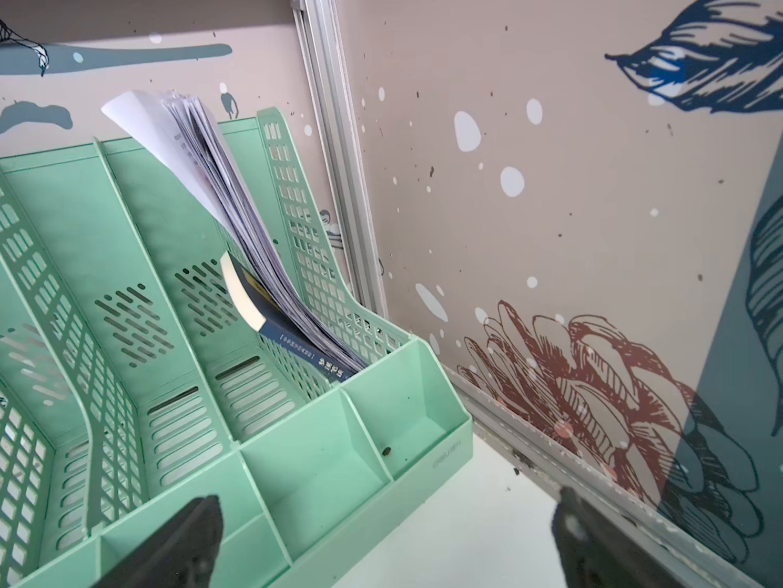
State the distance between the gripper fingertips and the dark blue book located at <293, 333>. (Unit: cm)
Approximately 16.9 centimeters.
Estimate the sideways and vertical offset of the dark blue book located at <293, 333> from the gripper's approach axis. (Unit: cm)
6.4 centimeters left, 3.4 centimeters down.
